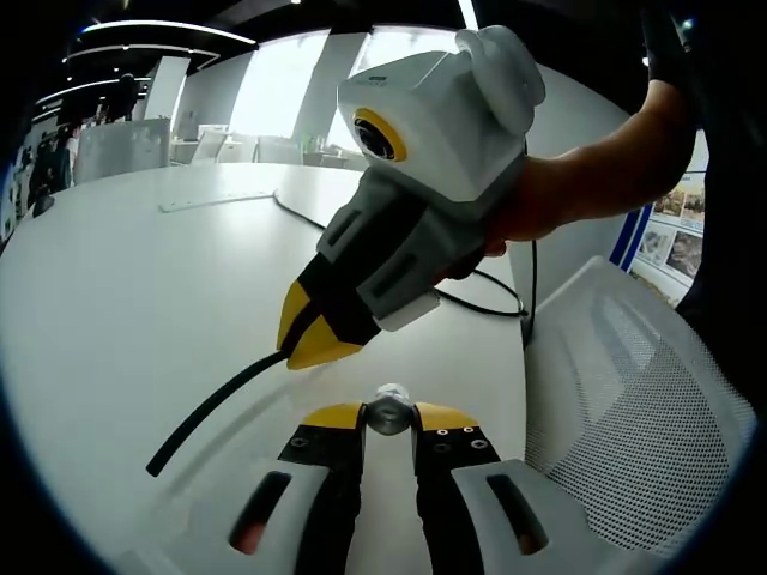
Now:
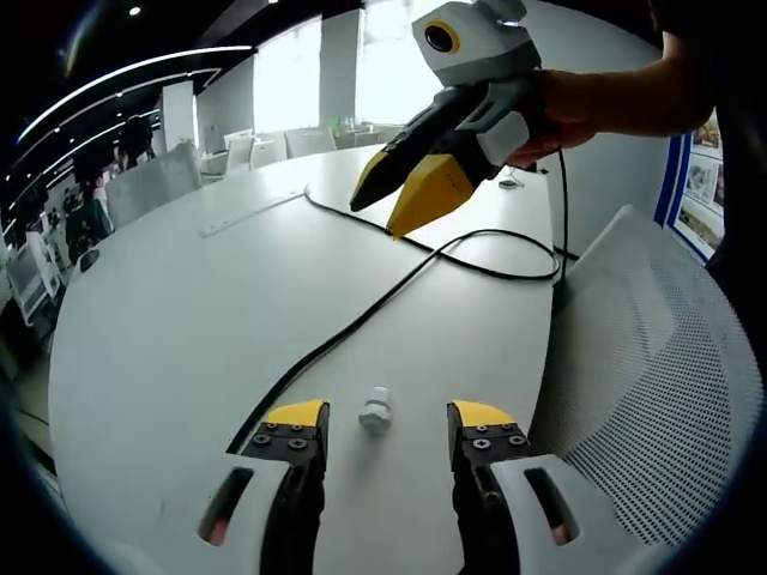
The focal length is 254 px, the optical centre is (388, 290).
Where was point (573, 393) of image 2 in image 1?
[551, 420]
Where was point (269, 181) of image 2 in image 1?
[233, 178]
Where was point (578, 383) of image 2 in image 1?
[554, 412]
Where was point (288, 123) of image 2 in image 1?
[262, 129]
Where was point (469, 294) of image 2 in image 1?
[443, 319]
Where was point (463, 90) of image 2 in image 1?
moved
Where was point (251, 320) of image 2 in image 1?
[206, 310]
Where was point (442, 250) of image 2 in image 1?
hidden
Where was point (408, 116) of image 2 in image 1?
hidden
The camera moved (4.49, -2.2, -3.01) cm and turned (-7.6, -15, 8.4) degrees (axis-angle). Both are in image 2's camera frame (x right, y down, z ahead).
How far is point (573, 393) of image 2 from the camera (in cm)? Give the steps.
Match in image 1: (551, 420)
Lens distortion: too large to triangulate
Depth by eye ≈ 18.6 cm
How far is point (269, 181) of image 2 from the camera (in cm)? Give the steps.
Match in image 1: (233, 178)
Lens distortion: too large to triangulate
Depth by eye ≈ 73.4 cm
